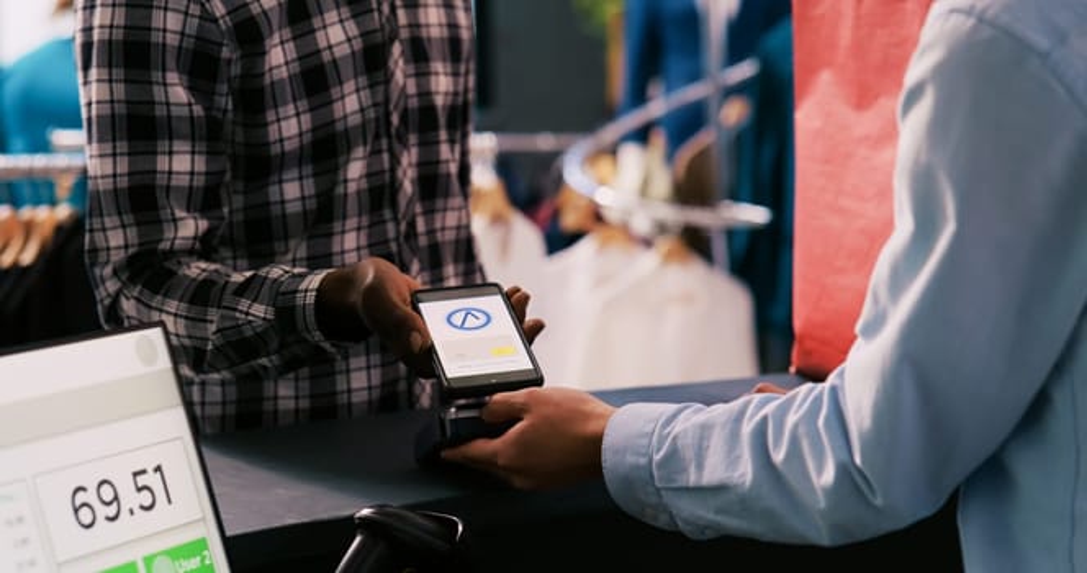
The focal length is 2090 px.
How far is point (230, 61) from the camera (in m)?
1.886
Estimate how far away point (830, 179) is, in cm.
191.6
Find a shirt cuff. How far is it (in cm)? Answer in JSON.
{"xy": [635, 462], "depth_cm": 162.4}
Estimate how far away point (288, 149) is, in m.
1.946
